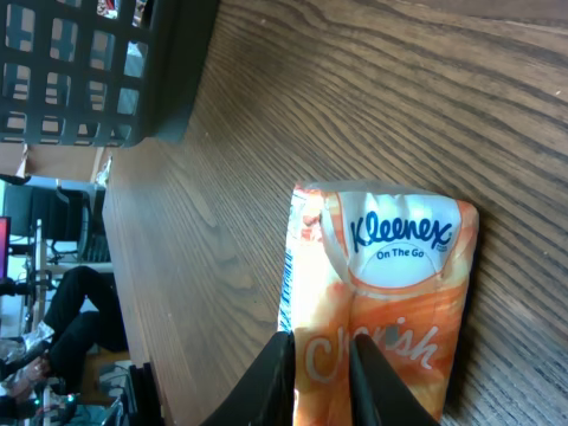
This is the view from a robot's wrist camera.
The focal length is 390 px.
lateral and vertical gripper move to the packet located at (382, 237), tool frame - Right: 15 millimetres, up: 23 millimetres
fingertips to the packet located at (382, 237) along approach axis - 17 millimetres
